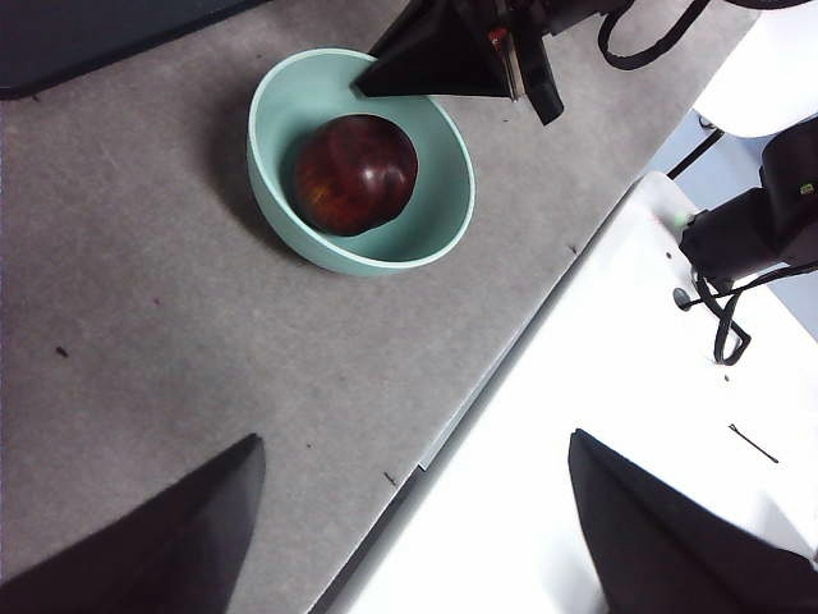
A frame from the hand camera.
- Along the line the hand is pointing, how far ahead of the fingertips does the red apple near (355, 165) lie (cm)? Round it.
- Approximately 18 centimetres.
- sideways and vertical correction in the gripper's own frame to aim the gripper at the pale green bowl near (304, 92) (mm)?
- Move the gripper 60 millimetres left and 70 millimetres up.
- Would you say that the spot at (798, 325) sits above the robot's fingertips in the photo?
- Yes.
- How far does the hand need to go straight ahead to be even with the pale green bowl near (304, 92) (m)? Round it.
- 0.22 metres ahead.
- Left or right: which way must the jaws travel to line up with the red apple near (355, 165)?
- Left!
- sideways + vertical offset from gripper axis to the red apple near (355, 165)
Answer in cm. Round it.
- The alignment correction needed for the red apple near (355, 165) in the gripper's own frame is 3 centimetres left and 4 centimetres up.
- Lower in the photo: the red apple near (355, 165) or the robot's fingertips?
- The robot's fingertips are lower in the photo.
